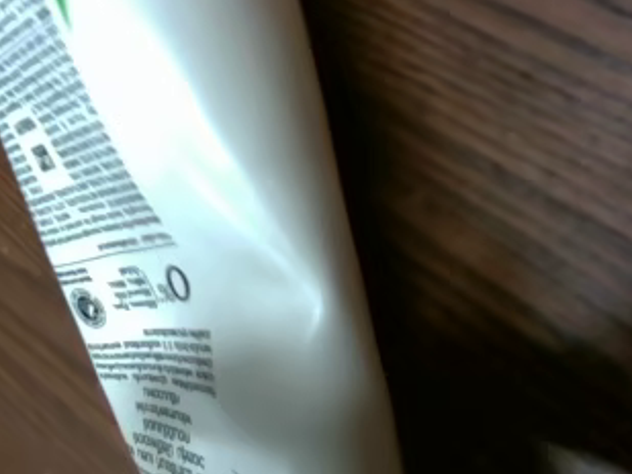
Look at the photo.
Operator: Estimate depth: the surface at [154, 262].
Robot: Approximately 10.2 cm
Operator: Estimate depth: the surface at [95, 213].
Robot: Approximately 10.6 cm
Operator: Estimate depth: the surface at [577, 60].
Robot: Approximately 9.4 cm
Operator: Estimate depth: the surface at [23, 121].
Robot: Approximately 10.9 cm
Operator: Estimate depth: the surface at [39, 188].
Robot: Approximately 11.2 cm
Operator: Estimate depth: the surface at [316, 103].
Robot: Approximately 9.6 cm
